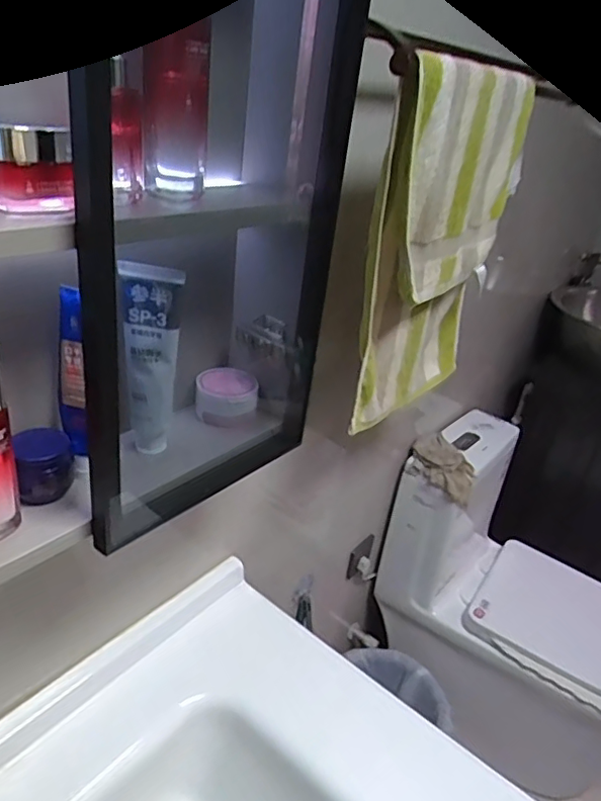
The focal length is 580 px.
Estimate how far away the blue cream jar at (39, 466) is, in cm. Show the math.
Edges: (42, 427), (42, 505)
Actual size ≈ 6.5 cm
Apparent size = 505 - 427 = 78 px
Depth = focal length × actual size / apparent size = 580 × 6.5 / 78 = 48.3 cm
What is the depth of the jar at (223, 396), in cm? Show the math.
Edges: (195, 396), (258, 396)
Actual size ≈ 7.0 cm
Apparent size = 258 - 195 = 63 px
Depth = focal length × actual size / apparent size = 580 × 7.0 / 63 = 64.4 cm
